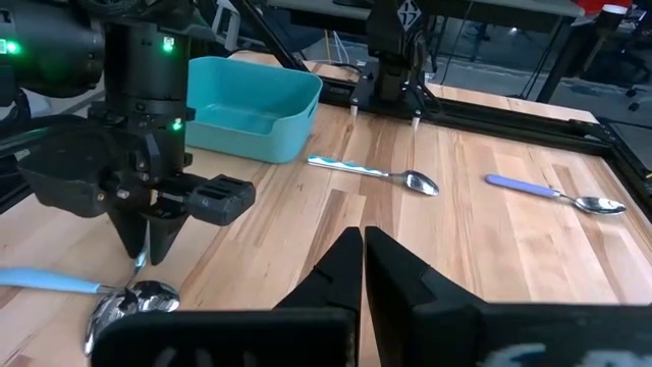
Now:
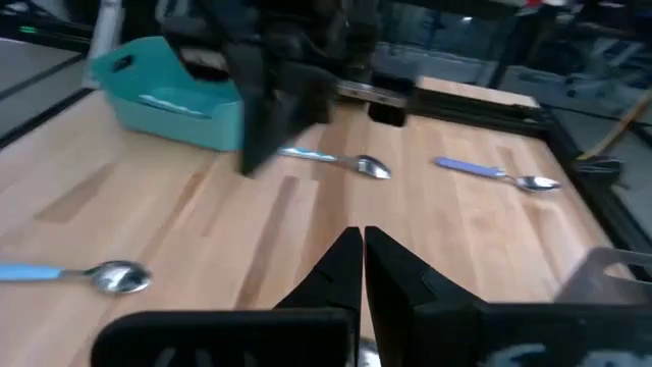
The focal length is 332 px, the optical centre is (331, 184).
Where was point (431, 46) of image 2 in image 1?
[475, 58]
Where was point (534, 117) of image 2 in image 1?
[594, 134]
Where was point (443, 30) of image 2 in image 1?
[489, 42]
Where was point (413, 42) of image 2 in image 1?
[456, 54]
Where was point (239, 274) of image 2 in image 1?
[289, 285]
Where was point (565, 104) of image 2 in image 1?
[627, 118]
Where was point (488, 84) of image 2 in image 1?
[538, 96]
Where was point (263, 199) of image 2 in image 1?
[311, 211]
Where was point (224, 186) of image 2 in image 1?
[274, 197]
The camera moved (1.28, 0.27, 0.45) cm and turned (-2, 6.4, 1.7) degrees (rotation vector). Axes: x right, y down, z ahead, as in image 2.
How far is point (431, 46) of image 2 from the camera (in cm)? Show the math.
In image 1: (475, 58)
Lens distortion: small
Without the rotation = (475, 58) rotated by (2, -6.4, -1.7) degrees = (431, 46)
Parallax in x = 431 - 431 = 0 px, too small to triangulate
Estimated depth ≈ 350.8 cm
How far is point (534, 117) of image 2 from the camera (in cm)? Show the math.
In image 1: (594, 134)
Lens distortion: small
Without the rotation = (594, 134) rotated by (2, -6.4, -1.7) degrees = (538, 120)
Parallax in x = 538 - 534 = 4 px, too small to triangulate
Estimated depth ≈ 60.0 cm
